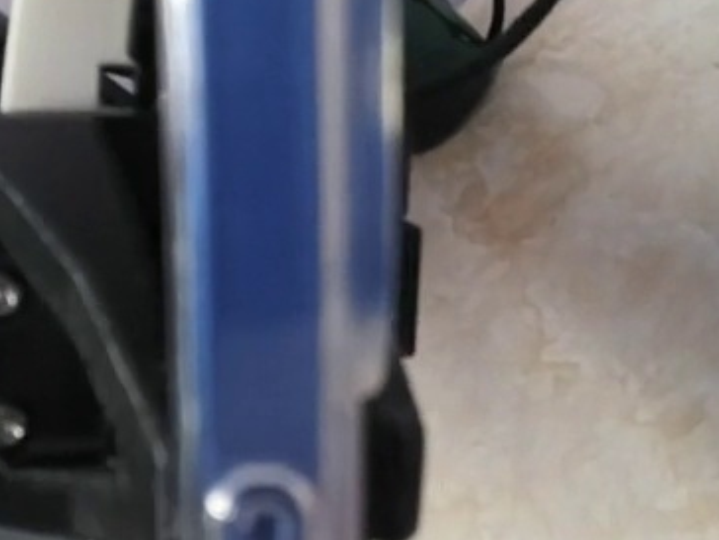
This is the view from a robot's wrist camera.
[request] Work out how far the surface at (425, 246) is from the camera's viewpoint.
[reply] Approx. 0.512 m
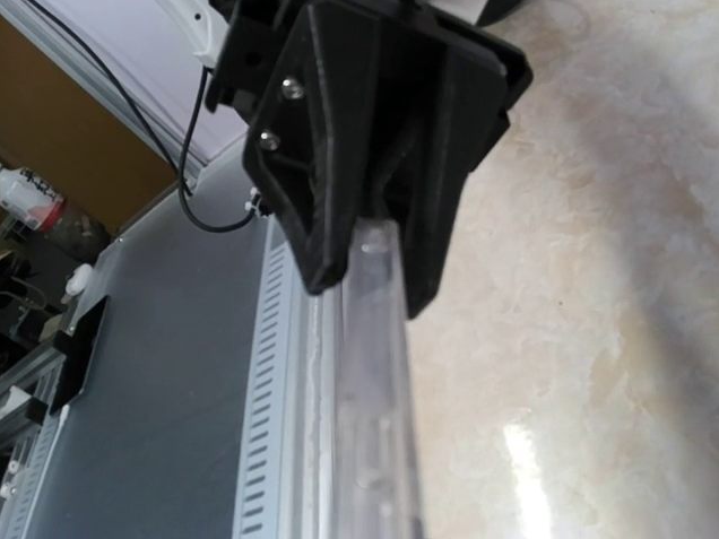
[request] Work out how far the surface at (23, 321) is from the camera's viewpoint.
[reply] Approx. 3.173 m
